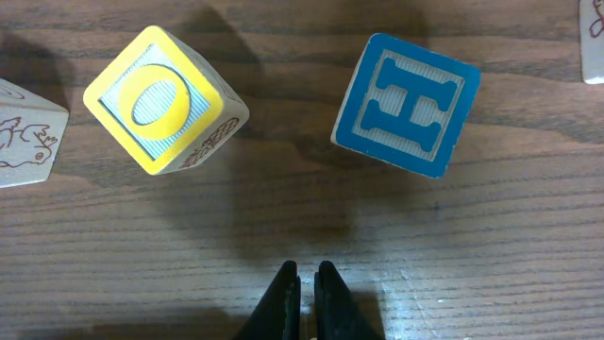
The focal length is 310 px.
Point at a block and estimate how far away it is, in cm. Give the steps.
Location: (411, 91)
Edge pixels: (349, 85), (461, 126)
Apparent size = √((461 − 349)² + (126 − 85)²) = 119 px
Real size ≈ 3.1 cm
Depth = focal length × real size / apparent size = 310 × 3.1 / 119 = 8.1 cm
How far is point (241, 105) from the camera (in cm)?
10.0
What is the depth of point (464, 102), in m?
0.077
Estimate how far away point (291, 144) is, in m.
0.111
